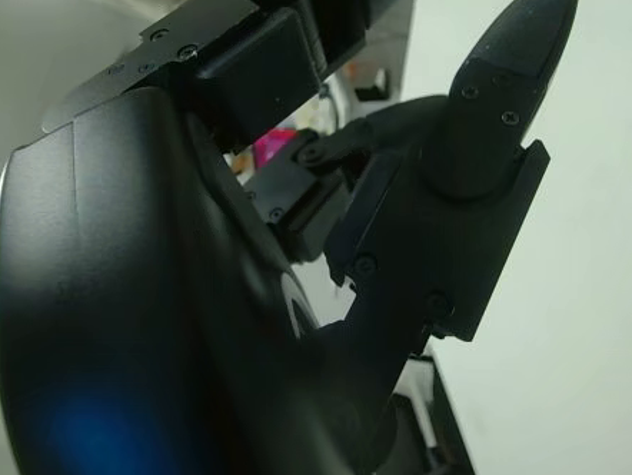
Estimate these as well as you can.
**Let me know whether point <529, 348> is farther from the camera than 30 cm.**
yep

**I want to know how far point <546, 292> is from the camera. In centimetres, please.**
That's 36.6 cm.

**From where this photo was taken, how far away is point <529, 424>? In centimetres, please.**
42.7 cm from the camera.

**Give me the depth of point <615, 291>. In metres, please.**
It's about 0.282 m away.

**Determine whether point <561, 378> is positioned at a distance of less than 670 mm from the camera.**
yep

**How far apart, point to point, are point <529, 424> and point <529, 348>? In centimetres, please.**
It's about 8.1 cm.

